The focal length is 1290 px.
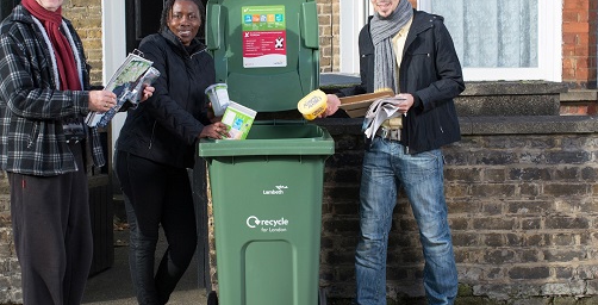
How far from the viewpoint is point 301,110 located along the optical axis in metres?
6.22

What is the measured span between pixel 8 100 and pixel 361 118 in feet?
6.87

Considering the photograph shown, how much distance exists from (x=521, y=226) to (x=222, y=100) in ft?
6.18

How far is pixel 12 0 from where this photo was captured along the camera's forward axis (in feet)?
39.4

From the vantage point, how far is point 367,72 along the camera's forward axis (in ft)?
21.8

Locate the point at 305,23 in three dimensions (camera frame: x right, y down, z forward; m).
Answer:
(0.03, -0.67, 6.74)

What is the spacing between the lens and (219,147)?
19.7 feet

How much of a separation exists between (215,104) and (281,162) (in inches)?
20.8

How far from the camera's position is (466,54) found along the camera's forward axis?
9.76 m

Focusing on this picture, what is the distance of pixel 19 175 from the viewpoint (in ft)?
18.9

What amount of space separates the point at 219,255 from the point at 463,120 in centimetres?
170

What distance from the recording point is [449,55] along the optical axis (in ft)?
21.2

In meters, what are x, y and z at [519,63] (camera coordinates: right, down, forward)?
(1.66, -0.67, 9.78)

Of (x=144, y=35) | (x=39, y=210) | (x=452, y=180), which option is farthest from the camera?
(x=144, y=35)

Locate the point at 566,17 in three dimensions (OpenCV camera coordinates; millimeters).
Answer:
(1995, -1008, 9709)

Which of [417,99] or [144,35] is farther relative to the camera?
[144,35]

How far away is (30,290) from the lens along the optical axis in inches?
230

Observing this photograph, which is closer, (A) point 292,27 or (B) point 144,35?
(A) point 292,27

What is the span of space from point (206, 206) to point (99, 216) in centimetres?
105

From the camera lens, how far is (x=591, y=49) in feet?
32.3

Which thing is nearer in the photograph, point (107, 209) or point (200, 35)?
point (107, 209)

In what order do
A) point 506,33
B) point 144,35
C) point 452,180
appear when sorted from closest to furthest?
point 452,180 < point 506,33 < point 144,35

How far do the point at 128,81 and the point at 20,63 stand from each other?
1.63 feet
